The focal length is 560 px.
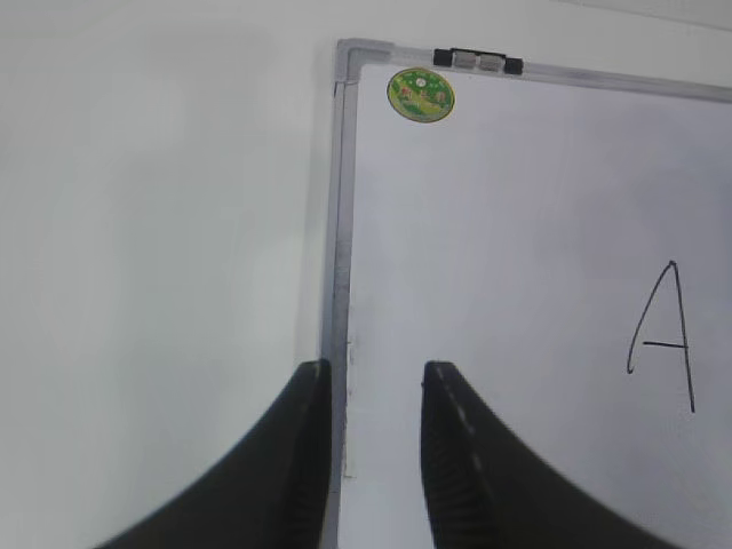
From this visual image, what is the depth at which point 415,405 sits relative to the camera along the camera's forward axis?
0.347 meters

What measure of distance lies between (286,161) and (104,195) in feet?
0.404

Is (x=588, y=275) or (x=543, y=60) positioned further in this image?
(x=543, y=60)

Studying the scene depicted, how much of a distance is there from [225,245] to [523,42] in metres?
0.307

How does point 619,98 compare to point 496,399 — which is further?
point 619,98

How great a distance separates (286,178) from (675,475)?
0.317 meters

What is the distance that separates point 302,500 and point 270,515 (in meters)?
0.012

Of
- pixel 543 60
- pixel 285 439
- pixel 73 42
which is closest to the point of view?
pixel 285 439

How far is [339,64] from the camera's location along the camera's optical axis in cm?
44.2

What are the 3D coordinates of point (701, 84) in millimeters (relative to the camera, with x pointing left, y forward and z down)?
(-290, 492, -149)

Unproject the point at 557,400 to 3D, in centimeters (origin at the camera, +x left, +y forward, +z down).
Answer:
(-12.2, 36.0, 9.2)

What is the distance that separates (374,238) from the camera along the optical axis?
389mm

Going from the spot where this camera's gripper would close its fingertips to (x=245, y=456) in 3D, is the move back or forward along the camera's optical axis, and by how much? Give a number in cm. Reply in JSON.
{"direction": "back", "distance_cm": 3.9}

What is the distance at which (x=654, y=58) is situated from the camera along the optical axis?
0.498 meters

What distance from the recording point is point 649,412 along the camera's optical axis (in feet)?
1.199

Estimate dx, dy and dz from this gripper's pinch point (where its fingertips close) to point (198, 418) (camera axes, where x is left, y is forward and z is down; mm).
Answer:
(101, 210, 59)

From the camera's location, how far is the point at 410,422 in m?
0.343

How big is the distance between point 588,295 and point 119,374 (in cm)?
30.8

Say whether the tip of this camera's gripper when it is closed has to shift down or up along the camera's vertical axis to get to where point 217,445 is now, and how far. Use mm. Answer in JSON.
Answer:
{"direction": "down", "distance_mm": 73}

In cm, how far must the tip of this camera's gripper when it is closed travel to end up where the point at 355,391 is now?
23.1

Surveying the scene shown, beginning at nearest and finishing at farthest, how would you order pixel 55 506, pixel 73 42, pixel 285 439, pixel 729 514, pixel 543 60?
1. pixel 285 439
2. pixel 55 506
3. pixel 729 514
4. pixel 73 42
5. pixel 543 60

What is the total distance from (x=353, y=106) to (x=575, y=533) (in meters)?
0.397

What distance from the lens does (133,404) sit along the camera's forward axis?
0.328 metres

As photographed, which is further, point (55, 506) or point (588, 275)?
point (588, 275)

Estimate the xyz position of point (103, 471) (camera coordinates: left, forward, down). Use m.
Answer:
(0.145, 0.312, 0.118)

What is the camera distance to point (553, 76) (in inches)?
18.54

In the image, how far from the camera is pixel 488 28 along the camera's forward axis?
487mm
